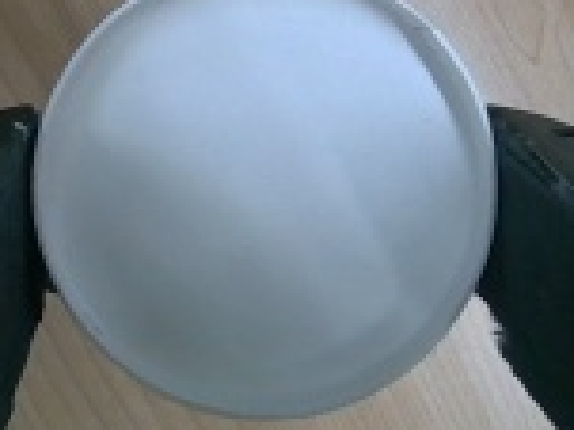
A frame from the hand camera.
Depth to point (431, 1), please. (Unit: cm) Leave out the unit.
28.2
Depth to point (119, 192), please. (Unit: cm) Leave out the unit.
9.2
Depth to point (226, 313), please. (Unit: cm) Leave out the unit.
9.4
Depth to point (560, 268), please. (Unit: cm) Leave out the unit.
8.6
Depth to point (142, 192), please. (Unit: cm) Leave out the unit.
9.3
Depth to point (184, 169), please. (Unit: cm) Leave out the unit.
9.3
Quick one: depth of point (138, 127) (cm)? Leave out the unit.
9.2
